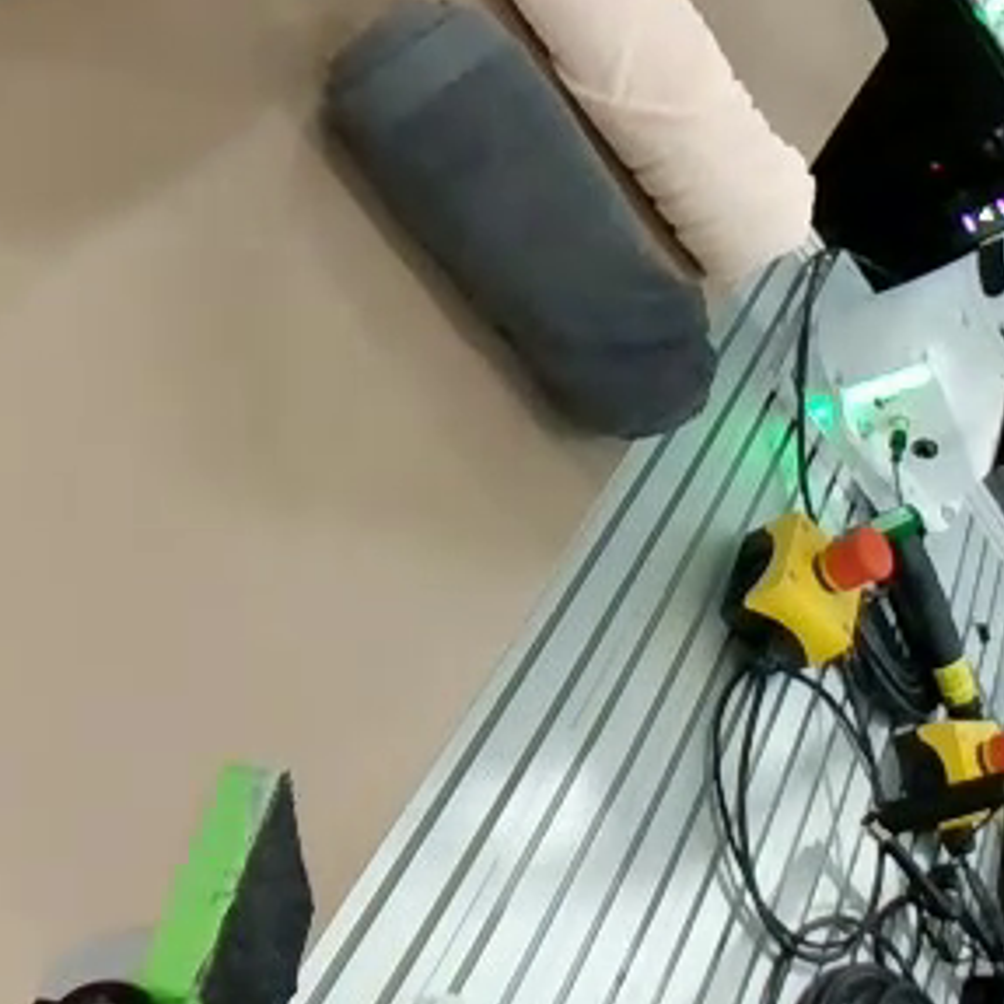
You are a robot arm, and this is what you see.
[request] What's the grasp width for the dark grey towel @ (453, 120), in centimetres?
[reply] 7.3 centimeters
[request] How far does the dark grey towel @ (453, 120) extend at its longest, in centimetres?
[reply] 20.6 centimeters
